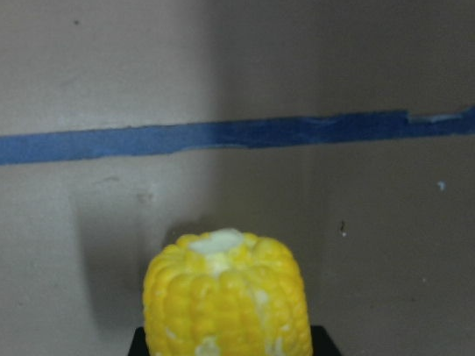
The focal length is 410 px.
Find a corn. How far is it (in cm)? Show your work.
Position in the image: (228, 337)
Edge pixels: (145, 326), (308, 319)
Size in the image = sqrt((308 - 145)**2 + (326 - 319)**2) = 163 px
Real size ~ 4.8 cm
Distance from the camera = focal length * real size / size in the image = 410 * 4.8 / 163 = 12.1 cm
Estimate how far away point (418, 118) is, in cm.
14.1
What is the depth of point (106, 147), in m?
0.139
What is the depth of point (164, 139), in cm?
13.9
